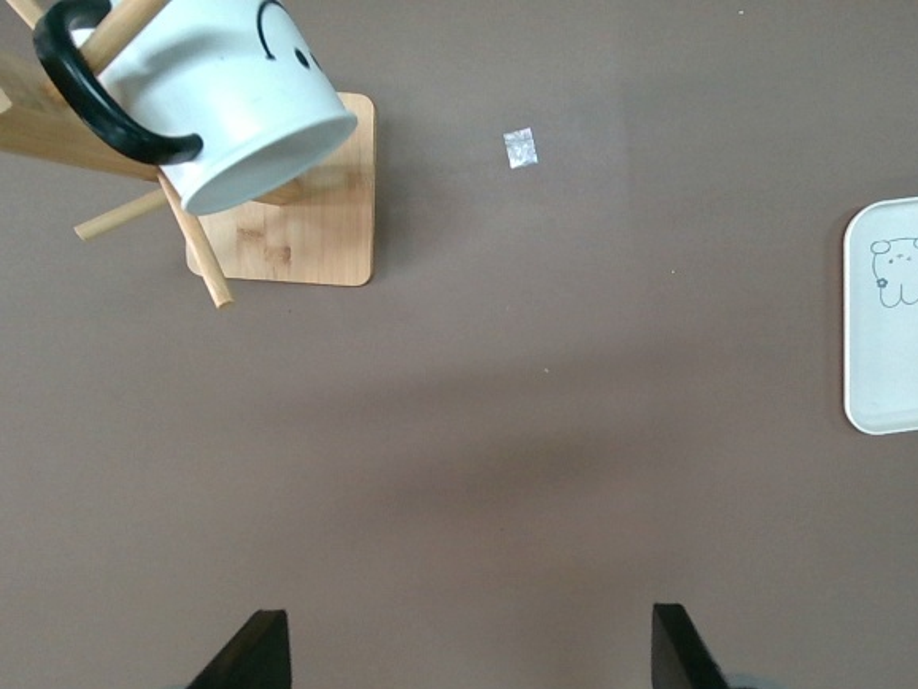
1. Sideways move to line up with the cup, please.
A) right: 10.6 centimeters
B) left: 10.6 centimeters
B) left: 10.6 centimeters
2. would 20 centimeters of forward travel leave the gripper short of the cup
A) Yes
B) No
B) No
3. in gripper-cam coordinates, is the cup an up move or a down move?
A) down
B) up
B) up
